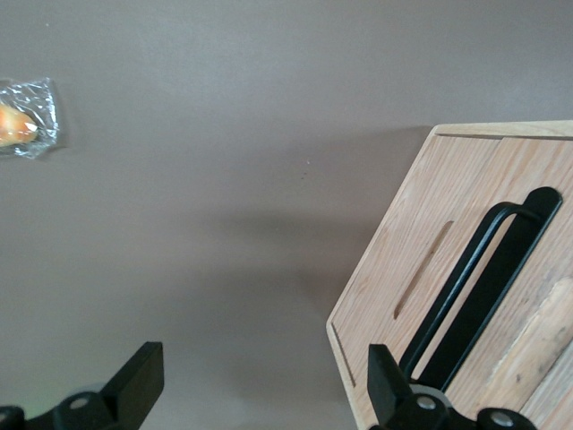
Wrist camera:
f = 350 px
* **sideways and up-down end effector shift to the handle seen at (466,269):** 0.141 m to the right, then 0.003 m up
* **the handle seen at (466,269) distance from viewpoint:** 0.249 m
